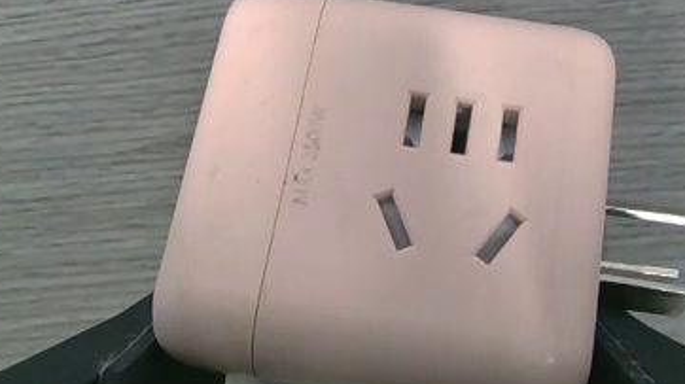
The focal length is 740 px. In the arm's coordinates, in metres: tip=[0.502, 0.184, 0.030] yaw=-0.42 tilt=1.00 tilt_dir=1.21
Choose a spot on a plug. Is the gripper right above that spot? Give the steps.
Plug: pixel (388, 222)
Where the gripper would land: (384, 287)
Error right in the image ≈ 0.007 m
Error up in the image ≈ 0.008 m
Image right, in the arm's axes = (cos(yaw), sin(yaw)) = (cos(-0.42), sin(-0.42)) = (0.913, -0.408)
Image up, in the arm's axes = (-sin(yaw), cos(yaw)) = (0.408, 0.913)
Move = error right * image right + error up * image up = 0.007 * (0.913, -0.408) + 0.008 * (0.408, 0.913) = (0.010, 0.004) m
Target = tip + move = (0.502, 0.184) + (0.010, 0.004) = (0.512, 0.188) m
Length of the move = sqrt(0.010^2 + 0.004^2) = 0.011 m
Lined up (within 0.02 m)? 0.011 < 0.02, so yes
